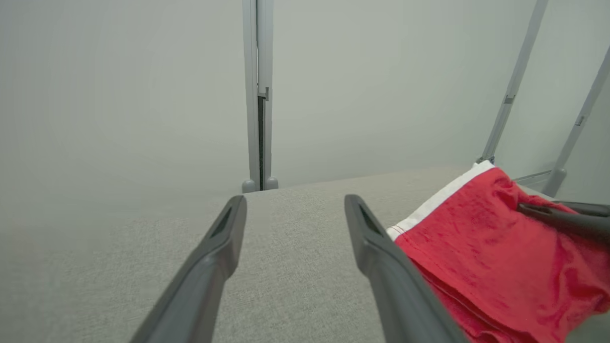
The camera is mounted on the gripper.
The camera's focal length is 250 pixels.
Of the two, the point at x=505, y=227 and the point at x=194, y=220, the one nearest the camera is the point at x=505, y=227.
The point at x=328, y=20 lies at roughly 25.3 inches from the camera.
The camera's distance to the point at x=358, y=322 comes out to 7.8 inches.
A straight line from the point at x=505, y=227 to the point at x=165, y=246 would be 14.5 inches long.
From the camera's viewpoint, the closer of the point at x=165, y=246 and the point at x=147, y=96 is the point at x=165, y=246.
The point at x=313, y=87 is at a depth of 27.4 inches.
